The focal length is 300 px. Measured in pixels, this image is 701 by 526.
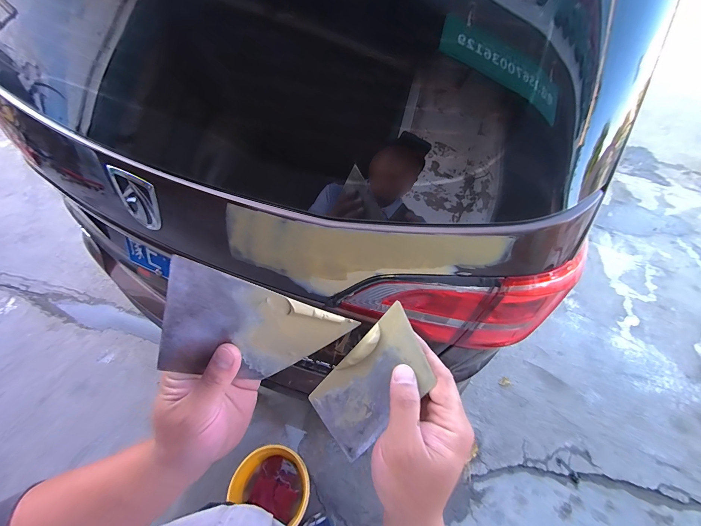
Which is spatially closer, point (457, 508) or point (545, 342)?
point (457, 508)

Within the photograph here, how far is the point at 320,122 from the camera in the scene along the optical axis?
1.32 metres

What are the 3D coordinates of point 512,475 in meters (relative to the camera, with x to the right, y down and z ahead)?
(0.694, 0.912, 1.275)

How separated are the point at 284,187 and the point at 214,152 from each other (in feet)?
1.13

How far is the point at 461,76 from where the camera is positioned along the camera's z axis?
0.97 meters

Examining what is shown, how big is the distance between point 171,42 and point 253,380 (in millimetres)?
1097

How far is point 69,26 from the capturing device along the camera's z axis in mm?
812

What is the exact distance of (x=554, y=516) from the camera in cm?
119.4

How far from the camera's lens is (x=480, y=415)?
1427 mm

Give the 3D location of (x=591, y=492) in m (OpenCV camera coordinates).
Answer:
(1.024, 0.975, 1.262)

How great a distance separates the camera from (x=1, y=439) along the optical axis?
1.22 metres

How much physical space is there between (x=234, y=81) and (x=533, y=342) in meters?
2.00

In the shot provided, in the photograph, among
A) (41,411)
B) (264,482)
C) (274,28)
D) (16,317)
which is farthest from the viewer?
(16,317)

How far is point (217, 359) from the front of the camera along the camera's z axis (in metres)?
0.24

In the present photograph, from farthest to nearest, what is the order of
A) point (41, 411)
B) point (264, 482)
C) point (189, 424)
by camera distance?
point (41, 411), point (264, 482), point (189, 424)

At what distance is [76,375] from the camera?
1391 millimetres

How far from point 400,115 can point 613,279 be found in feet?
6.72

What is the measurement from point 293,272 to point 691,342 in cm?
256.2

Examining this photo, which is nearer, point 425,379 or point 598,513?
point 425,379

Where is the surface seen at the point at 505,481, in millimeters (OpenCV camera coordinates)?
(661, 930, 1266)

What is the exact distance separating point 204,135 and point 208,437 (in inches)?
46.73

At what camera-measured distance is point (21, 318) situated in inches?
61.46

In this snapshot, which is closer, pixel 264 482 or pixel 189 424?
pixel 189 424
